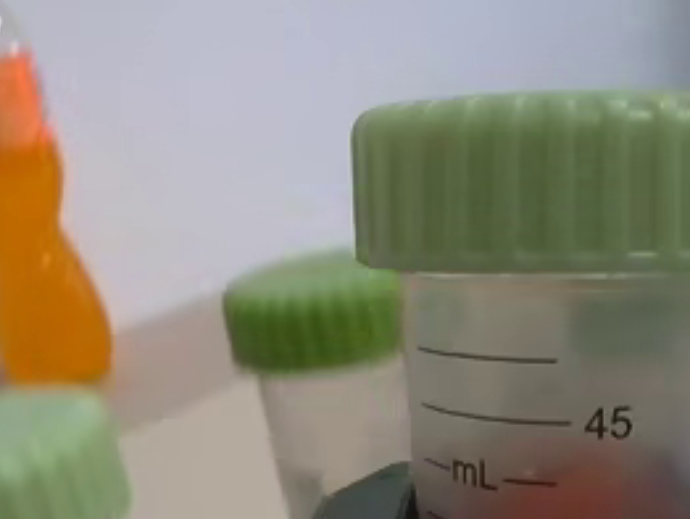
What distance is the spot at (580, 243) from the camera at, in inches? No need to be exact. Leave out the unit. 3
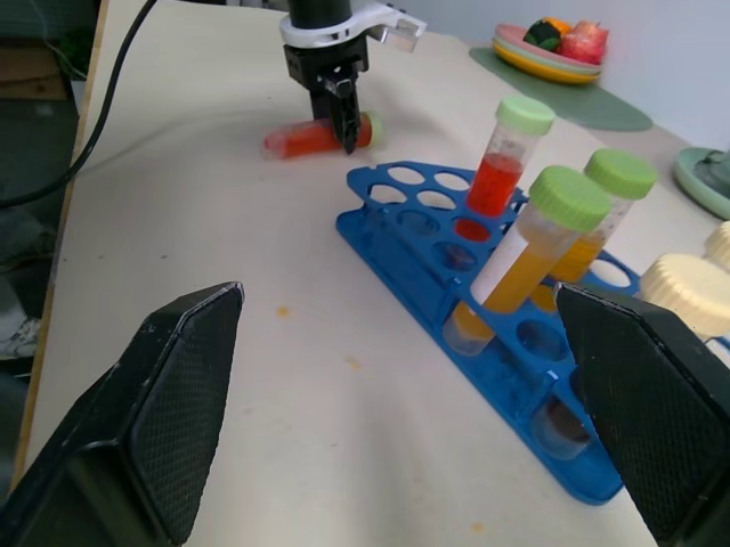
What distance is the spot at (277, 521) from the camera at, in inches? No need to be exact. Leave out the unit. 8
